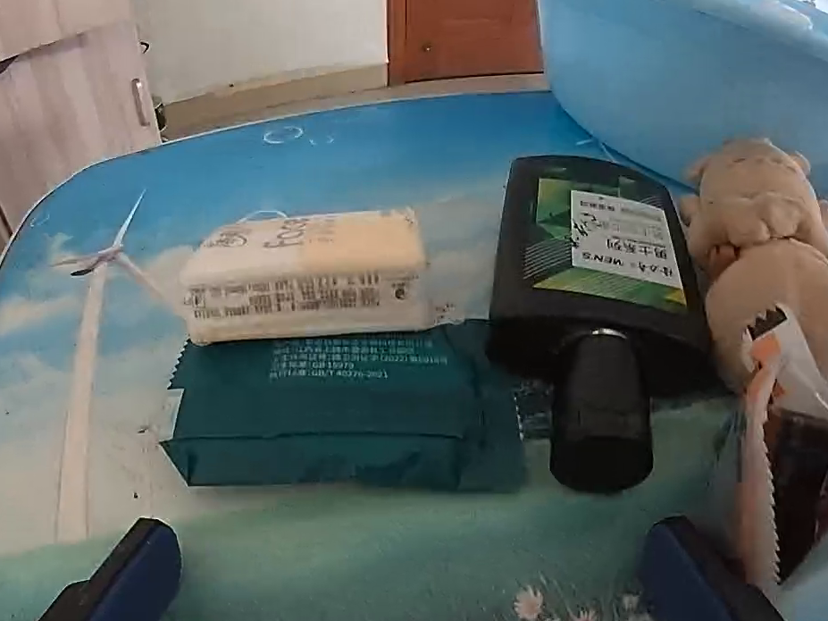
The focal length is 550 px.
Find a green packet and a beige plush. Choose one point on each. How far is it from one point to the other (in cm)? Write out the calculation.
Green packet: pixel (335, 412), depth ~ 12.5 cm
Beige plush: pixel (773, 251), depth ~ 12.2 cm
Difference across the image ~ 12.2 cm
Depth difference = 12.5 - 12.2 = 0.3 cm
Total distance = sqrt(difference across the image**2 + depth difference**2) = sqrt(12.2**2 + 0.3**2) = 12.2 cm
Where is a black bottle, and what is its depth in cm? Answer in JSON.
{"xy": [594, 296], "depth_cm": 13.3}
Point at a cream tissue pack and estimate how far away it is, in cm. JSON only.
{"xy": [308, 282], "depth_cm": 13.1}
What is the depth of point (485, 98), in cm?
28.0
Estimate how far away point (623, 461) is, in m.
0.11
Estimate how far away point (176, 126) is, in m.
1.42
